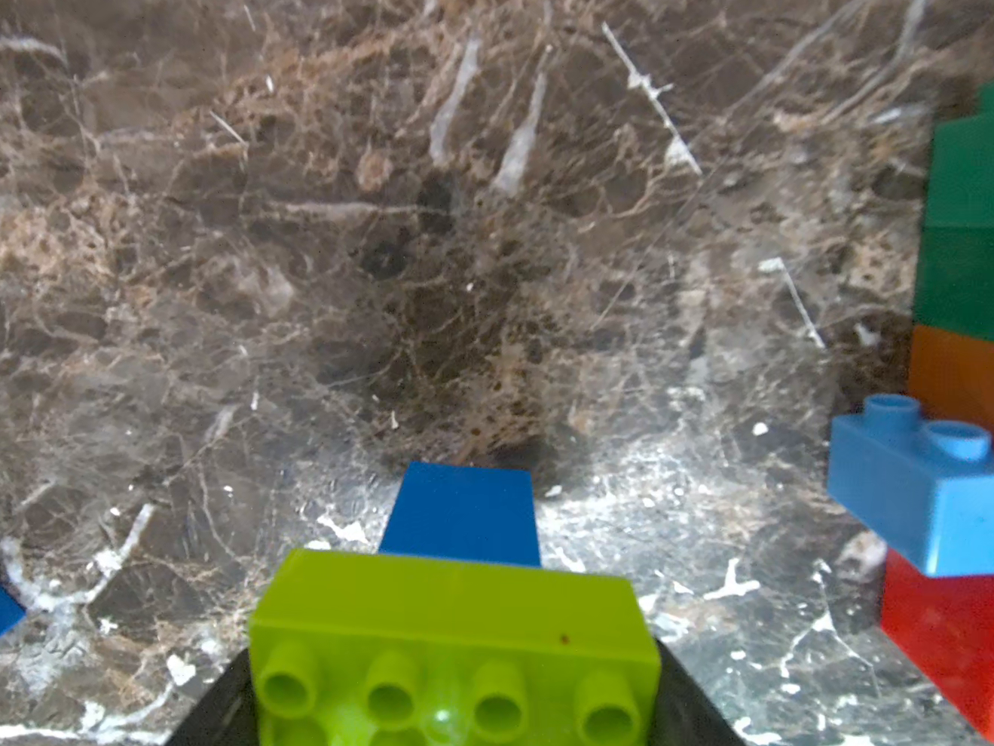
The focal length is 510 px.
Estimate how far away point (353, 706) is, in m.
0.080
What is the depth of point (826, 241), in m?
0.112
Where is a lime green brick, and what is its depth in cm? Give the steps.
Position in the image: (454, 683)
Endpoints: (252, 673), (651, 708)
Span in pixels = √((651 − 252)² + (708 − 673)²) = 401 px
Actual span ≈ 6.2 cm
Distance = focal length × actual span / span in pixels = 510 × 6.2 / 401 = 7.9 cm
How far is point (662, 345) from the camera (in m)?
0.121
